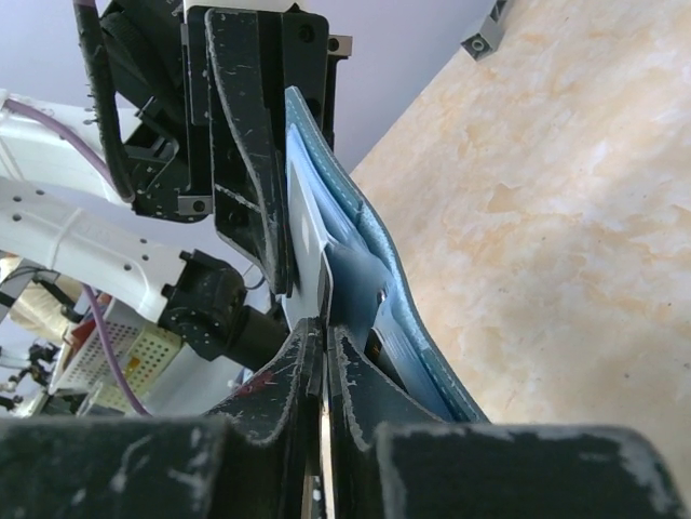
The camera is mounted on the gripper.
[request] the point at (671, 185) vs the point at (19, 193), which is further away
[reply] the point at (19, 193)
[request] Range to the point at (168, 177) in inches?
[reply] 12.6 inches
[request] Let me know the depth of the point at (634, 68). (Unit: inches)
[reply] 13.5 inches
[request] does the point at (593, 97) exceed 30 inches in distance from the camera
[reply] no
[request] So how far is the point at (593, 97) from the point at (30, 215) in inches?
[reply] 19.0 inches
